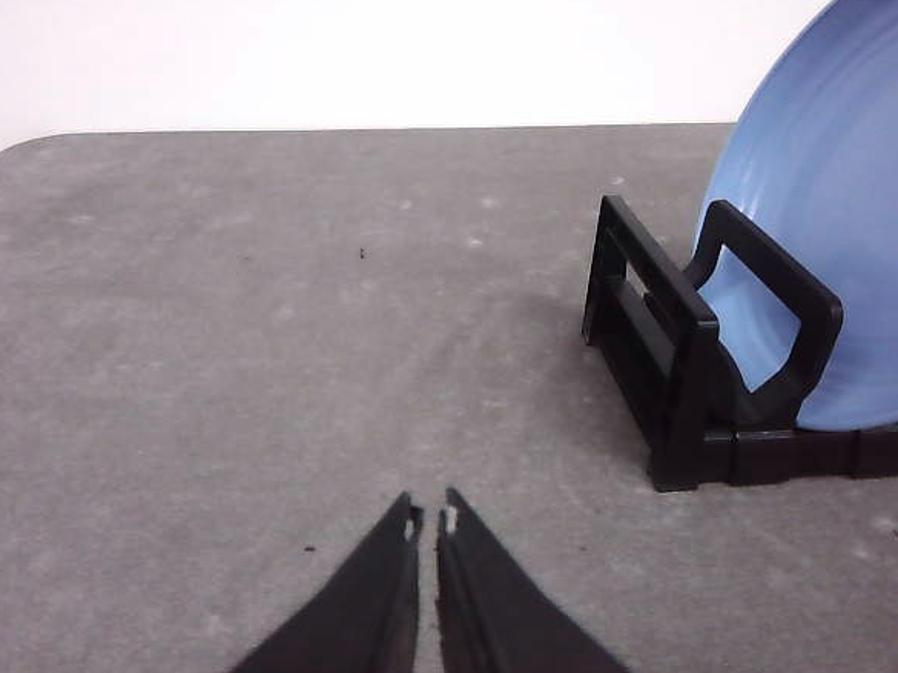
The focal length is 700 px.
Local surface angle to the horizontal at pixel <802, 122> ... 73°
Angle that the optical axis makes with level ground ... 33°
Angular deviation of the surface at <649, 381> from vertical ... 1°
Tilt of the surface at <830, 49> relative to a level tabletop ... 87°
